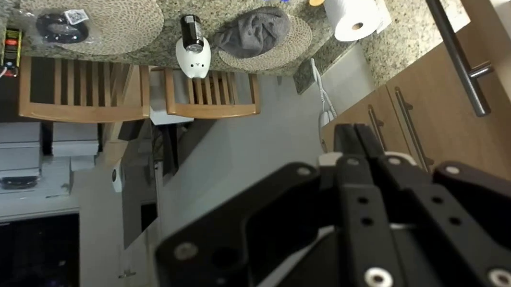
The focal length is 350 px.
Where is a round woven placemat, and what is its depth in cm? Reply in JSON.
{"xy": [121, 7], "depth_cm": 103.5}
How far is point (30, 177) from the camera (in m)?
3.119
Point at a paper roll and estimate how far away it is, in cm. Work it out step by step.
Pixel: (116, 171)
Opposite edges: (117, 163), (117, 192)
Size in the image = 192 - 163 = 29 px
Real size ≈ 27.3 cm
Depth = focal length × real size / size in the image = 350 × 27.3 / 29 = 329.5 cm
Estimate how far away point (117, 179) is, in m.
3.213
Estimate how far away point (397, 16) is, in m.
1.172
